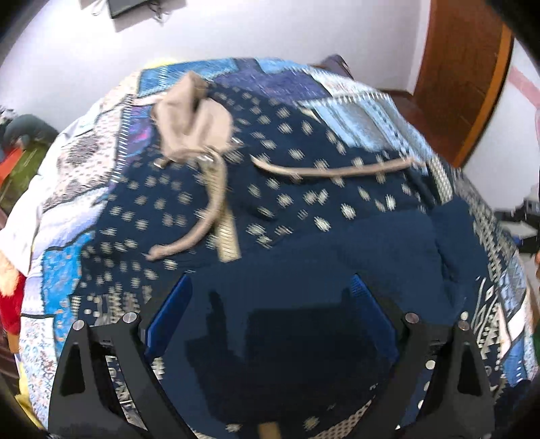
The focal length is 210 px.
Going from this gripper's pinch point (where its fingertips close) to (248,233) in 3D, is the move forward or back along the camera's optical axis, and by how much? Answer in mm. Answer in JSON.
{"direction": "forward", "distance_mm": 44}

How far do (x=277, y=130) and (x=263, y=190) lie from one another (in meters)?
0.07

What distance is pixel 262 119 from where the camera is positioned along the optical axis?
217mm

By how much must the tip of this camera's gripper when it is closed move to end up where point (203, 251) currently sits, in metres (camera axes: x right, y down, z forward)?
(-0.058, -0.005, 0.042)

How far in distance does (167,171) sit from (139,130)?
25.6cm

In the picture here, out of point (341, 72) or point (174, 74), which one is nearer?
point (174, 74)

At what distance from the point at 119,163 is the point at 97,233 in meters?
0.20

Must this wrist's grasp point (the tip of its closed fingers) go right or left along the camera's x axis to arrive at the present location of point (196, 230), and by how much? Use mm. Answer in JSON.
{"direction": "left", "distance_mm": 62}

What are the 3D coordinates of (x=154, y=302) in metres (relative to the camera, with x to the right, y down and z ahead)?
(-0.053, 0.039, 0.078)

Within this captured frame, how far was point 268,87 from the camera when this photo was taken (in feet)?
1.06

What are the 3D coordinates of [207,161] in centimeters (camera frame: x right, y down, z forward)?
(-5.5, -4.8, 17.0)

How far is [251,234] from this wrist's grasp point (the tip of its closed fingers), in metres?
0.05

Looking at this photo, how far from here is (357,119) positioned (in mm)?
273

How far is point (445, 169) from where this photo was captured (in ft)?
0.49

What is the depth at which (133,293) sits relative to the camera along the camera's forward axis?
0.17m

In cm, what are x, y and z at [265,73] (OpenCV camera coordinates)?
(-1.1, -30.9, 37.0)

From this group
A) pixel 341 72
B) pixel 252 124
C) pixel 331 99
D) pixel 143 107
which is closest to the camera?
pixel 252 124

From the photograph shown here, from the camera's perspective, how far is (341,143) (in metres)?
0.18

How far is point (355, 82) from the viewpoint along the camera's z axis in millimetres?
339

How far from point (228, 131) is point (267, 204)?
0.315 ft

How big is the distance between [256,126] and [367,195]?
0.446ft

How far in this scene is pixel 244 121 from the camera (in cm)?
22.0

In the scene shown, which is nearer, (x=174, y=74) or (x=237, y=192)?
(x=237, y=192)

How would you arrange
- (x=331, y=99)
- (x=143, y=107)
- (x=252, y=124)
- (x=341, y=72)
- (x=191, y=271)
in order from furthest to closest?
(x=341, y=72) → (x=143, y=107) → (x=331, y=99) → (x=252, y=124) → (x=191, y=271)

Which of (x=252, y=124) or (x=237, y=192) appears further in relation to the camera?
(x=252, y=124)

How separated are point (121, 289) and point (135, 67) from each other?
1.30 metres

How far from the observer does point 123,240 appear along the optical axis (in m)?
0.18
